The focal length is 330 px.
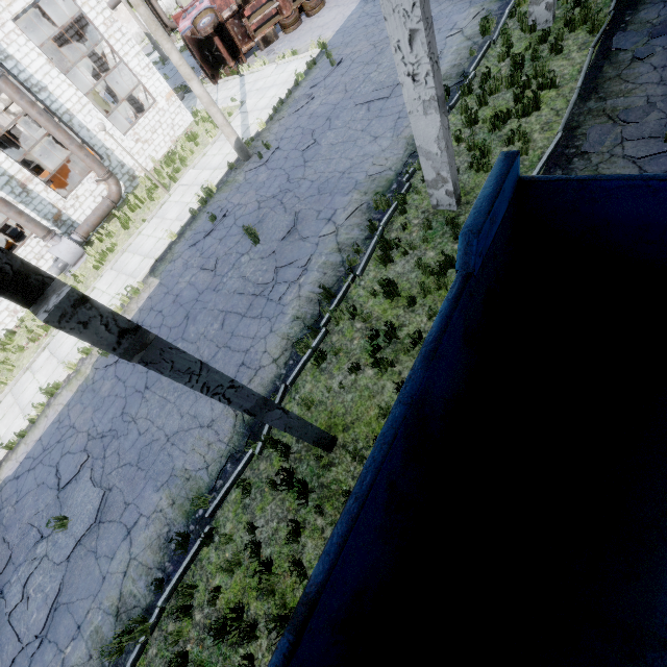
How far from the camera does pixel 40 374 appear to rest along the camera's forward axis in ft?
40.9

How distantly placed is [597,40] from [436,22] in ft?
22.5

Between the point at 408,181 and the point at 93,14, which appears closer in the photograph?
the point at 408,181

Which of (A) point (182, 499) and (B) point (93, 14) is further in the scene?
(B) point (93, 14)

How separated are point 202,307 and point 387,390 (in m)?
6.56

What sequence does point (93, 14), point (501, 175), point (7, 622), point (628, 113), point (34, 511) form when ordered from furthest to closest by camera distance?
point (93, 14) → point (34, 511) → point (7, 622) → point (628, 113) → point (501, 175)

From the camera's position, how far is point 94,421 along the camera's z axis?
9688 mm

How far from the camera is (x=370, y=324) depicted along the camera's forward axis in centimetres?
714

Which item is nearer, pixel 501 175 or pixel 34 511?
pixel 501 175

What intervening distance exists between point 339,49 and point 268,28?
26.3ft

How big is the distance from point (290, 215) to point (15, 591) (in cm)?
1169

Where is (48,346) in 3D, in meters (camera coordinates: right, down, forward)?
(-11.47, 0.52, 13.42)

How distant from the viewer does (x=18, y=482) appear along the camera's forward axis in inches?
388

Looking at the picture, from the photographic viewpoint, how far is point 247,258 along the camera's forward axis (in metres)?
10.4

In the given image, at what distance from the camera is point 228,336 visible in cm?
896

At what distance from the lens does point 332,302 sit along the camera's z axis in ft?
26.0

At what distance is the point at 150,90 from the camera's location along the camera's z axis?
17.9m

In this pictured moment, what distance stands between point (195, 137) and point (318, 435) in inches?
736

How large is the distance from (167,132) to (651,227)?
2278 cm

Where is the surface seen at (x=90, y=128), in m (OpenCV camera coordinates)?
(-11.99, -10.09, 16.44)

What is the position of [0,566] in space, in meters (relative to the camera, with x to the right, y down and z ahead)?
(-8.36, 5.85, 8.38)

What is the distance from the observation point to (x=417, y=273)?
727 cm

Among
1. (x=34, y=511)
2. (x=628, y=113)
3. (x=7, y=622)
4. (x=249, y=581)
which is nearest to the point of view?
(x=249, y=581)
